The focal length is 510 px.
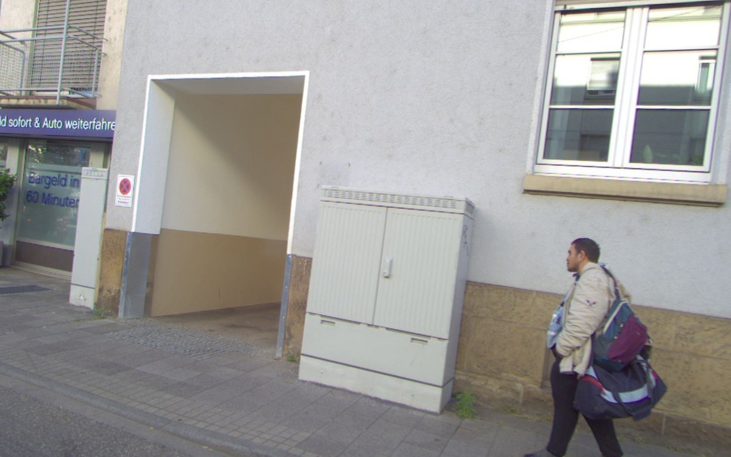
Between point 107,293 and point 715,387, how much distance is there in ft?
21.9

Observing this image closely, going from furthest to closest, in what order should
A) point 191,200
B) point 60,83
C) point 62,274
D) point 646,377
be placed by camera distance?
point 62,274
point 60,83
point 191,200
point 646,377

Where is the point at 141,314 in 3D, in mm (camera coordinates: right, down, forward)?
(-3002, 1113, 6633)

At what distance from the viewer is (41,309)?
6.55 metres

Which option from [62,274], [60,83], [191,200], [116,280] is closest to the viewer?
[116,280]

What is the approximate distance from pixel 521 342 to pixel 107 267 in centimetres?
525

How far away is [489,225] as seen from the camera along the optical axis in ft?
16.2

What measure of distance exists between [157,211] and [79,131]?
2.79m

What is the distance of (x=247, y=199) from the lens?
8.91 metres

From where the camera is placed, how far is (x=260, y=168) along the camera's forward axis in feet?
30.3

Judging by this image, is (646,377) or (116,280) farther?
(116,280)

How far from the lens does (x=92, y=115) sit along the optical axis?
27.0 ft

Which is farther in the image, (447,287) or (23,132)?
(23,132)

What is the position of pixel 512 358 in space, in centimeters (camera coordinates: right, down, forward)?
(134, 115, 474)

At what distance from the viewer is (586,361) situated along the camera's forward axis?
3416 millimetres

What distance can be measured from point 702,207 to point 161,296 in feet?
20.9

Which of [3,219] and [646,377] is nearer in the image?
[646,377]

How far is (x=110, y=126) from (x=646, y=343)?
7884 mm

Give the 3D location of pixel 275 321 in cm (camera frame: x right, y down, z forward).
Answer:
(-144, 142, 801)

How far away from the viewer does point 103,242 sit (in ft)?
21.9

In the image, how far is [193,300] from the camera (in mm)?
7738

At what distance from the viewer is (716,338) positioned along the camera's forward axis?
4204 millimetres

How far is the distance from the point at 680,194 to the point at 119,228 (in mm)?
6291
